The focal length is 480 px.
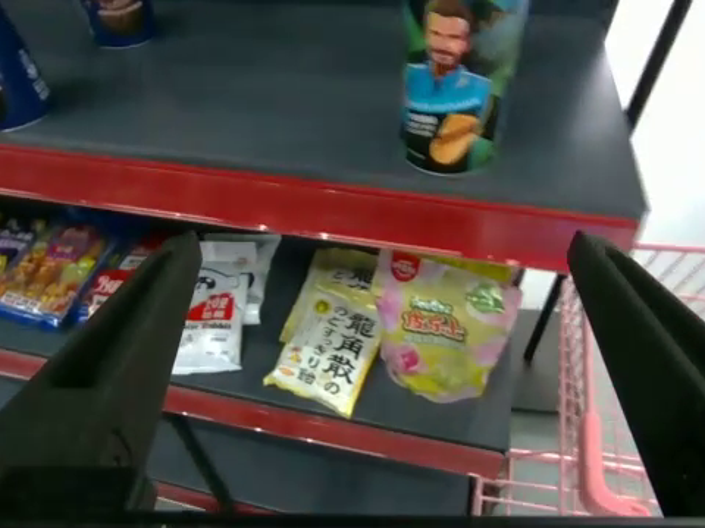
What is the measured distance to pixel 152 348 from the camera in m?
0.094

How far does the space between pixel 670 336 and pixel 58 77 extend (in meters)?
0.510

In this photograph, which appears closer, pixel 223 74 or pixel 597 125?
pixel 597 125

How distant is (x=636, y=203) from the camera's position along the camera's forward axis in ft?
0.909

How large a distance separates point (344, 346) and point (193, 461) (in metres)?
0.557

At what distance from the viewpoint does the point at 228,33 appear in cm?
48.7

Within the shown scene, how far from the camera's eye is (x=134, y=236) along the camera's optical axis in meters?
0.845

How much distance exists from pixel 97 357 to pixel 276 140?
0.276 meters

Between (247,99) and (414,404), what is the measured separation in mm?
459

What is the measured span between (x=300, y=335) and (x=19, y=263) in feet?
1.703

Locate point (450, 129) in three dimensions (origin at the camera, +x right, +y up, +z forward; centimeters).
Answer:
(5.7, 7.9, 28.1)

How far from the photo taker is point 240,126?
1.159ft

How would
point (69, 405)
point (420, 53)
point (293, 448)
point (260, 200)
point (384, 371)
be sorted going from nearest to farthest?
point (69, 405) → point (420, 53) → point (260, 200) → point (384, 371) → point (293, 448)

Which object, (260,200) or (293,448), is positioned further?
(293,448)

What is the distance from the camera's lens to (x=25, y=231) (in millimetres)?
886

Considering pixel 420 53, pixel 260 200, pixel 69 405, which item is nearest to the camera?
pixel 69 405

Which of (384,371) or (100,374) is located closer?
(100,374)

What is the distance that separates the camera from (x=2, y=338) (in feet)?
2.459

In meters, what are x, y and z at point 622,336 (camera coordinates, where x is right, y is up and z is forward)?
(0.057, -0.015, 0.102)

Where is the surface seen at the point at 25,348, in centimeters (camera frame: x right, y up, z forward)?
(-51.1, -13.2, 73.6)

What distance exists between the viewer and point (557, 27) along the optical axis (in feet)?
1.477

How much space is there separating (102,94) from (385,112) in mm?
244

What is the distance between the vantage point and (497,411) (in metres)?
0.655
